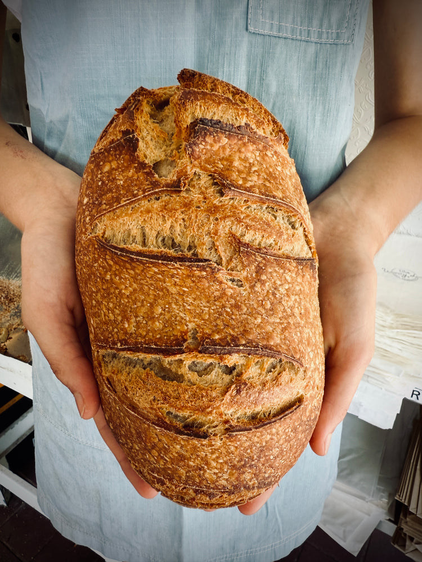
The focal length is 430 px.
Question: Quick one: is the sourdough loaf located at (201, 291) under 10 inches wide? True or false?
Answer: true

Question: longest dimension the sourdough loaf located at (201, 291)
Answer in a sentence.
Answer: The actual length of the sourdough loaf located at (201, 291) is close to 11.0 inches.

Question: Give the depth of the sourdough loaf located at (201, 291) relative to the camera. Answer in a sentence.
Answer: The sourdough loaf located at (201, 291) has a depth from the camera of 10.6 inches.

